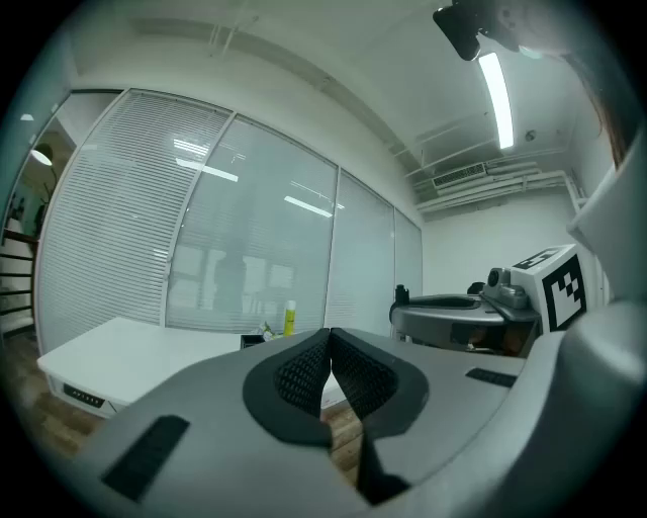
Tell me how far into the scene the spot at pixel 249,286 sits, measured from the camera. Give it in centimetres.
89.5 centimetres
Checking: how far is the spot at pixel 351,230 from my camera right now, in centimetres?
149.3 centimetres
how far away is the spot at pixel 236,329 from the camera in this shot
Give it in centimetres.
81.1 centimetres
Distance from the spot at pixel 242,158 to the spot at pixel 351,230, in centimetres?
112.6 centimetres
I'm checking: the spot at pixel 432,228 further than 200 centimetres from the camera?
yes
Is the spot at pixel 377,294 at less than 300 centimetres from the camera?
yes
